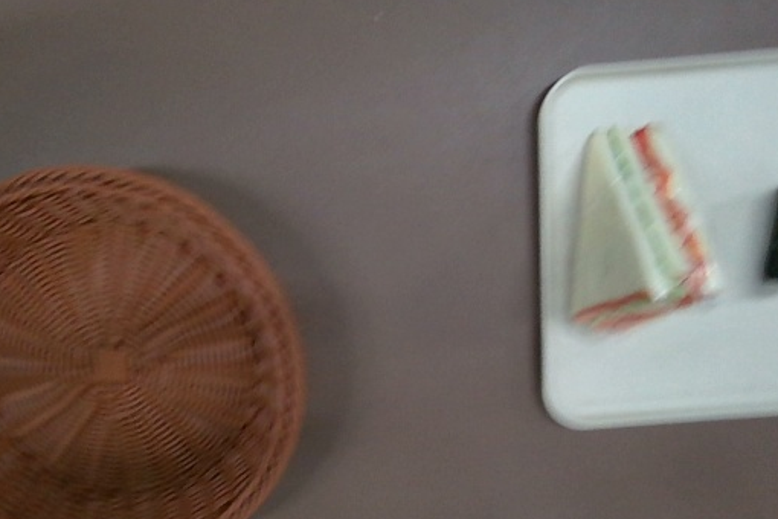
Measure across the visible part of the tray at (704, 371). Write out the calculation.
True span: about 27.3 cm
Opposite edges: (680, 58), (684, 422)
Span in pixels = sqrt((684 - 680)^2 + (422 - 58)^2) = 364 px
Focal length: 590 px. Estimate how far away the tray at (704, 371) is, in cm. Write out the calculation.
Distance = focal length * true span / span in pixels = 590 * 27.3 / 364 = 44.2 cm
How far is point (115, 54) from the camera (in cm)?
42.5
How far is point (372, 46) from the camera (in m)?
0.421
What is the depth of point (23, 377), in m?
0.462
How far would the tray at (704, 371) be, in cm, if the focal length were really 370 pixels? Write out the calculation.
Distance = focal length * true span / span in pixels = 370 * 27.3 / 364 = 27.8 cm
